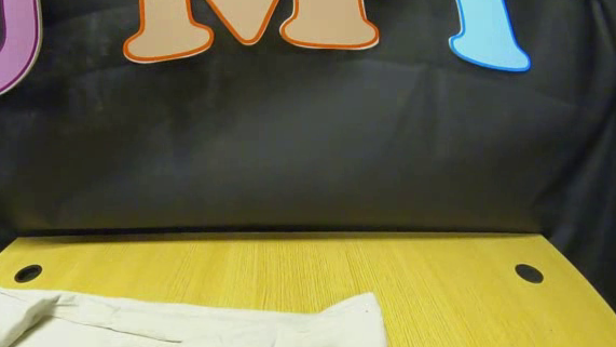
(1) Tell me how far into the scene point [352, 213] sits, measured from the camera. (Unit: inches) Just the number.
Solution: 23.8
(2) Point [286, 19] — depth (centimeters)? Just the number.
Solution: 46.9
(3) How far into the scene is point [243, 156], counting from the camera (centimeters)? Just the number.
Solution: 54.2
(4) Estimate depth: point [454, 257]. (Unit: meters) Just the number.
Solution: 0.559
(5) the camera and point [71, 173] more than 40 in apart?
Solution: no
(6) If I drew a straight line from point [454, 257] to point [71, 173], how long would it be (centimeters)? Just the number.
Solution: 69.4
